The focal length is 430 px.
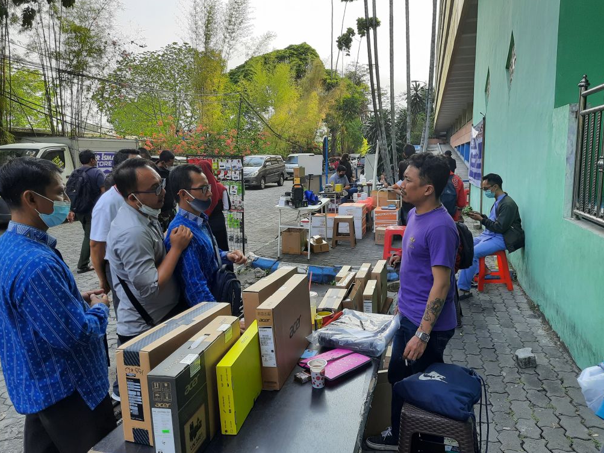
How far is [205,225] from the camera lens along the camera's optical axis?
2.81 m

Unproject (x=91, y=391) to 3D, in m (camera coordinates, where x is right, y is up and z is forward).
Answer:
(-0.91, -0.71, 1.85)

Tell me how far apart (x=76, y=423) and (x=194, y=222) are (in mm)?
1229

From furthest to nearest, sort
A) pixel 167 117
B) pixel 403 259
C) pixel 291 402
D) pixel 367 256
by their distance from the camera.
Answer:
pixel 167 117, pixel 367 256, pixel 403 259, pixel 291 402

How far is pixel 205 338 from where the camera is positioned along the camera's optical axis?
1696 millimetres

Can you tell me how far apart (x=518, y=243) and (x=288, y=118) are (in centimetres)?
2650

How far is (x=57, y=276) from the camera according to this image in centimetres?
169

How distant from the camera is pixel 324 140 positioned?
12370mm

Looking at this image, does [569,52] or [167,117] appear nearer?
[569,52]

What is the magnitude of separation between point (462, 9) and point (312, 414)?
38.7 feet

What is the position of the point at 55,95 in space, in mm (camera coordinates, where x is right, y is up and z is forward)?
(-8568, 4546, 14885)

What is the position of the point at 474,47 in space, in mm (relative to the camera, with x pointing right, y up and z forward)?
(5577, 5761, 13911)

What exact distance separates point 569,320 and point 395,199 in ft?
24.0

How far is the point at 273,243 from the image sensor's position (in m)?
9.05

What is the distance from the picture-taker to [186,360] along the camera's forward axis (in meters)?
1.51

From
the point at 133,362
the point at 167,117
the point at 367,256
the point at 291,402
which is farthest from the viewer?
the point at 167,117

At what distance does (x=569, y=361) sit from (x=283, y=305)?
10.4ft

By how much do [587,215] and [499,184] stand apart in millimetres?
1991

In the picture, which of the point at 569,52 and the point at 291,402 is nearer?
the point at 291,402

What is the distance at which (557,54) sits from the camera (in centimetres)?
435

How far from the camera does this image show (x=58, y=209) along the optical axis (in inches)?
74.3

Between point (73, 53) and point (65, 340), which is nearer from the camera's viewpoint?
point (65, 340)

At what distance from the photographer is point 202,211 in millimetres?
2689
